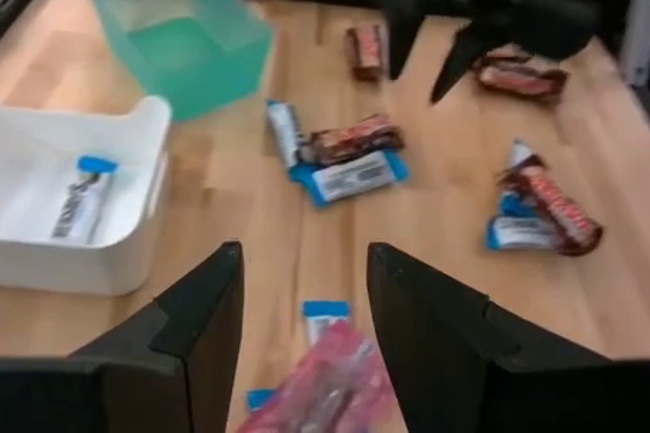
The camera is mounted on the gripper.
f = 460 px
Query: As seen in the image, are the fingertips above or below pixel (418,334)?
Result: Above
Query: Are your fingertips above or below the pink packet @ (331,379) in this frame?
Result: Above
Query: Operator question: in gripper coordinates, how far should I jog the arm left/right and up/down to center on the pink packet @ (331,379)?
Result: Right: 3.2 cm, down: 16.3 cm
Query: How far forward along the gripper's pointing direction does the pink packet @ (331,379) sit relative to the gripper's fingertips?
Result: About 13.5 cm
